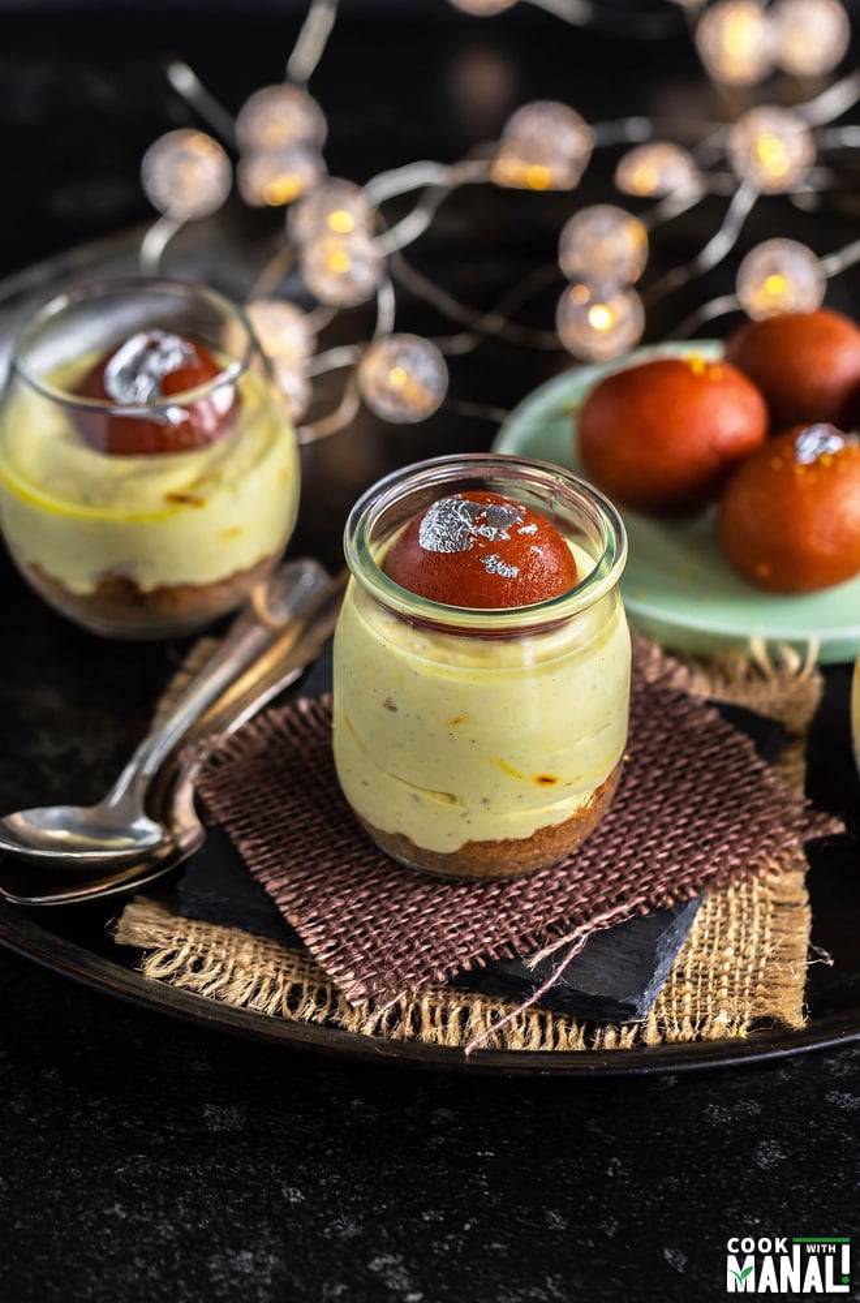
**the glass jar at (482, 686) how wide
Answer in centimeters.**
6 cm

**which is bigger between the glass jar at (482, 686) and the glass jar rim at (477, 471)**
The glass jar

